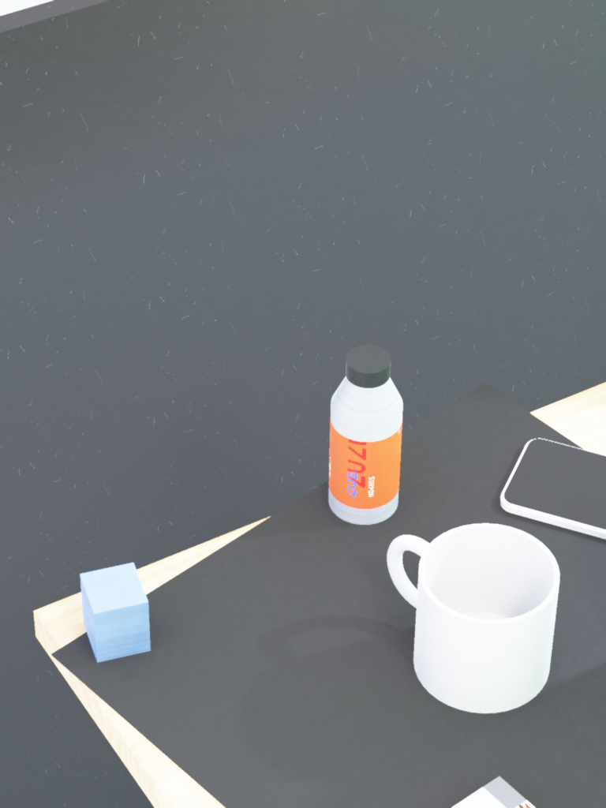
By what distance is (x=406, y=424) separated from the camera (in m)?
2.195

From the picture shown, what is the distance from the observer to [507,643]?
59.53 inches

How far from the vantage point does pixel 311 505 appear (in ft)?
5.566

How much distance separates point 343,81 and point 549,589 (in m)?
0.528

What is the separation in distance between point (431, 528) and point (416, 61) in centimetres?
44.0

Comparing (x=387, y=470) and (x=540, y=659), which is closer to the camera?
(x=540, y=659)

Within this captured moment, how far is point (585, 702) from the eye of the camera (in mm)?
1560

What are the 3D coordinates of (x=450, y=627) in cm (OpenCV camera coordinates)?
(9.2, 13.9, 151.3)

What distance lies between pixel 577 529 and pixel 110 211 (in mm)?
449

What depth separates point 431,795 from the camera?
1.501 metres

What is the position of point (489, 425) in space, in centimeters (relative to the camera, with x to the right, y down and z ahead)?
(13.5, 1.6, 176.2)

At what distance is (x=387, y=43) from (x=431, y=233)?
0.213 meters

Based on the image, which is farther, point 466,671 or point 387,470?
point 387,470

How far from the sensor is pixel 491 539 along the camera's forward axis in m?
1.570

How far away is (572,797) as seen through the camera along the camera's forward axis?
4.926 feet

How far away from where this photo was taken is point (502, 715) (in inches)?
61.09

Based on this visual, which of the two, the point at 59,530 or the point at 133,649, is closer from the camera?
the point at 133,649
